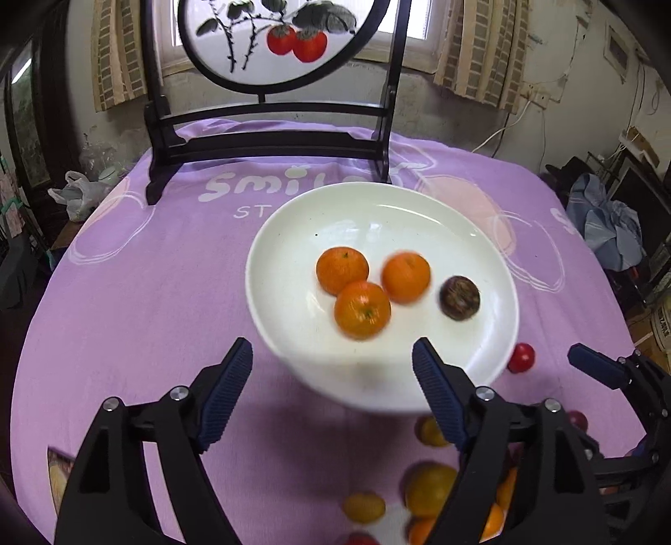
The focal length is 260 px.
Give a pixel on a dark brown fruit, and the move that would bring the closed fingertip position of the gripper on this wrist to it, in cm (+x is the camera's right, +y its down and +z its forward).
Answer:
(459, 297), offset (11.3, -1.6, 7.6)

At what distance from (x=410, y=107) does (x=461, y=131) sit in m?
0.24

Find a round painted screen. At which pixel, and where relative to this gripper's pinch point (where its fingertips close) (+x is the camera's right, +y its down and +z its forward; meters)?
[269,138], offset (-0.090, -0.233, 0.196)

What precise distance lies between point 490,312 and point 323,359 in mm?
165

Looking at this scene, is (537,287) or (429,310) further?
(537,287)

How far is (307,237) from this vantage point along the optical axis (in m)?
0.26

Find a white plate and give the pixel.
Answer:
(294, 234)

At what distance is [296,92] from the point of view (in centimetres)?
75.6

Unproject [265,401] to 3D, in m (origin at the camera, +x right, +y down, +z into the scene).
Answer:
(-0.049, 0.093, 0.170)

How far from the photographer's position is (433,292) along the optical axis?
23.4 centimetres

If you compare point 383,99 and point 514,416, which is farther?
point 383,99

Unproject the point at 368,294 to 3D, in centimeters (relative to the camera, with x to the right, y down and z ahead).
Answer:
(2.6, 1.3, 18.3)

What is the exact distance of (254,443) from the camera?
5.90 inches

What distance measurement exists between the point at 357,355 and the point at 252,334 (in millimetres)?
87

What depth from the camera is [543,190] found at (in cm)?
39.4

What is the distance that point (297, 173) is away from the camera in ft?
1.12

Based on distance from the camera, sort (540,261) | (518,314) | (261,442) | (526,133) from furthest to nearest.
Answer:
1. (526,133)
2. (540,261)
3. (518,314)
4. (261,442)

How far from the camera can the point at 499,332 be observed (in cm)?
19.2

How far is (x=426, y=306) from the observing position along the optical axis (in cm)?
22.5

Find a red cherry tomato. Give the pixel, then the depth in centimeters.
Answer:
(521, 357), 18.0 centimeters

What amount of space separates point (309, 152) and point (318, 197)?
112mm
